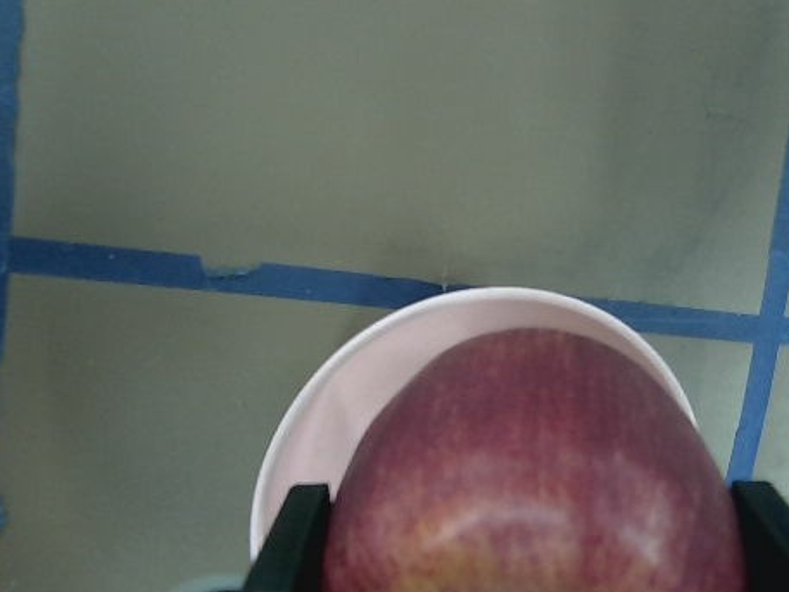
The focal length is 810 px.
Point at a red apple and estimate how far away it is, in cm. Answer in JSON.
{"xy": [534, 561], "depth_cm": 11.4}
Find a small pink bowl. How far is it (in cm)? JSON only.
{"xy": [320, 432], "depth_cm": 19.1}
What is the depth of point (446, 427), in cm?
13.1
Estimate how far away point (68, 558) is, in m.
0.24
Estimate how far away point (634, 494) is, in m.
0.12
